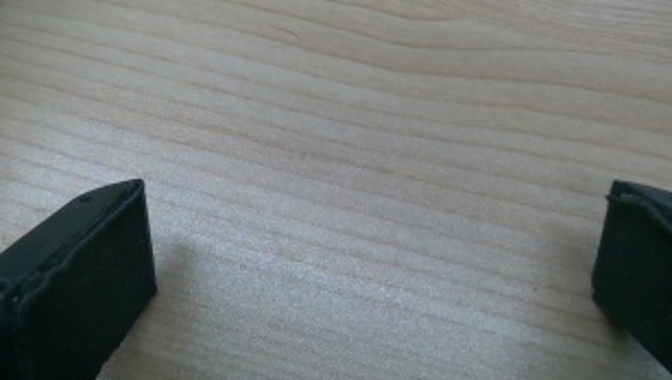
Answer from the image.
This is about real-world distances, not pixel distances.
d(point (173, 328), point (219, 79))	6.1 cm
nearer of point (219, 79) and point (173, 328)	point (173, 328)
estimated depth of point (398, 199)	10.6 cm
